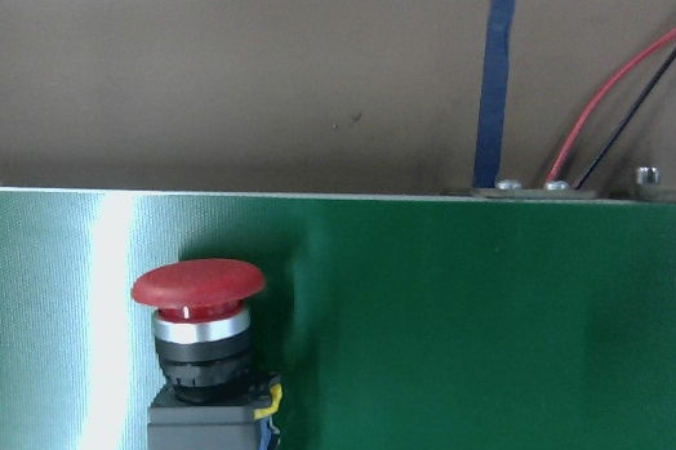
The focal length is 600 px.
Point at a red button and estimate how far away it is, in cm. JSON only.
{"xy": [201, 289], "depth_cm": 17.1}
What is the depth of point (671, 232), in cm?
17.8
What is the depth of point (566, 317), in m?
0.187
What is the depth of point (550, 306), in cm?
18.7
